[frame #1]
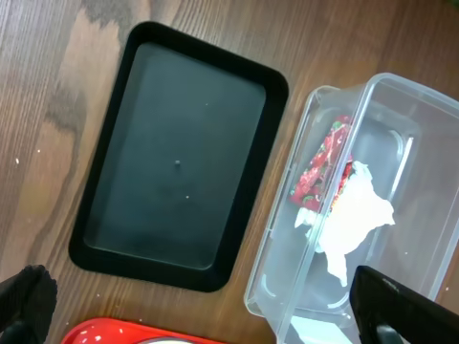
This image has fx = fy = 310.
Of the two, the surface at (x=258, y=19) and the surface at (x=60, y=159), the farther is the surface at (x=258, y=19).
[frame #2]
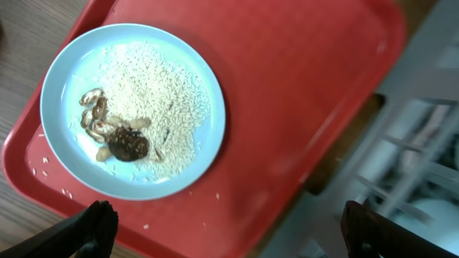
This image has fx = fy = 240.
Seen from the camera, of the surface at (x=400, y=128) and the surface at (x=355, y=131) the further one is the surface at (x=355, y=131).
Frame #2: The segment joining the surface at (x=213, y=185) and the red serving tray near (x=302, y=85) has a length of 164 millimetres.
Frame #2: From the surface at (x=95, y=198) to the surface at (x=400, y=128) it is 353 millimetres.
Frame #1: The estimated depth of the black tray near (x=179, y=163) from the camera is 371 millimetres.
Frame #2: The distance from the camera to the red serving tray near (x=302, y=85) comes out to 283 millimetres.
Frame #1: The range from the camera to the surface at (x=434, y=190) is 418 millimetres.
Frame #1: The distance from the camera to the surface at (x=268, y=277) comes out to 426 millimetres.
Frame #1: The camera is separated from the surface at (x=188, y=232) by 387 millimetres.
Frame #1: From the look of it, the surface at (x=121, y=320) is 368 millimetres from the camera.
